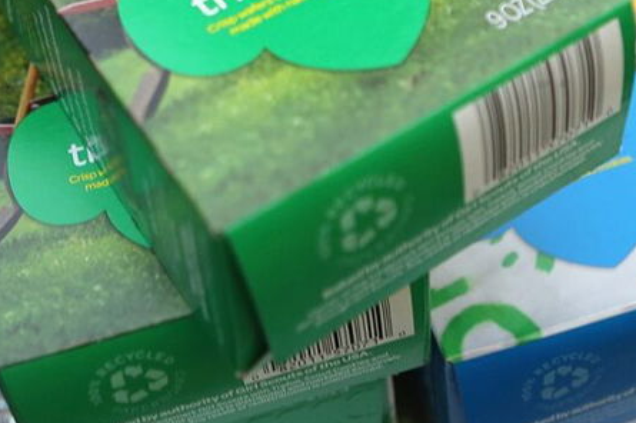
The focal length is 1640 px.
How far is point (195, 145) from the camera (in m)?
0.32
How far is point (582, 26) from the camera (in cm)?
33.3
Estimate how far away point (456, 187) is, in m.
0.33
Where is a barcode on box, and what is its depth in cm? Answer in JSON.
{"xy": [540, 109], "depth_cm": 33.5}
